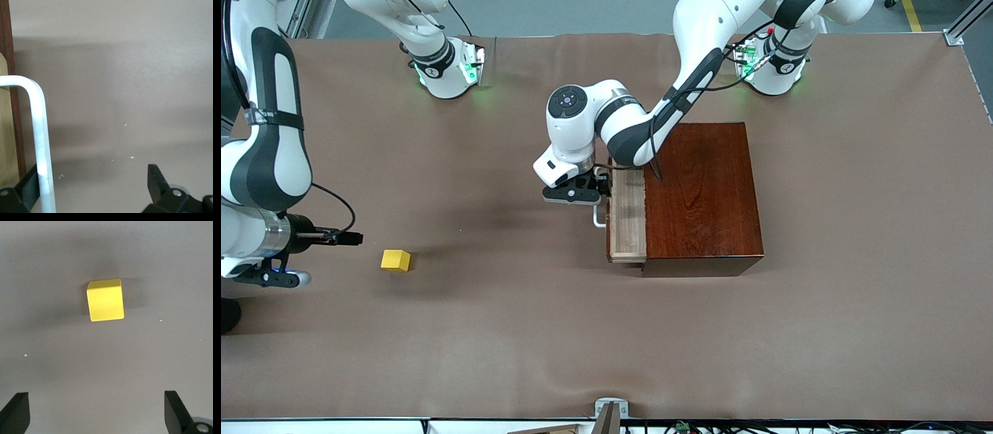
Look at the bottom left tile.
Operator: How far does the hand need to go straight ahead to be even with the block at (x=105, y=300)? Round it. Spell it out.
Robot: seventeen centimetres
Operator: To point the jaws dead-on at the block at (x=105, y=300), how much should they move horizontally and vertically in the gripper's frame? Round it. Spell it out.
Robot: right: zero centimetres and up: six centimetres
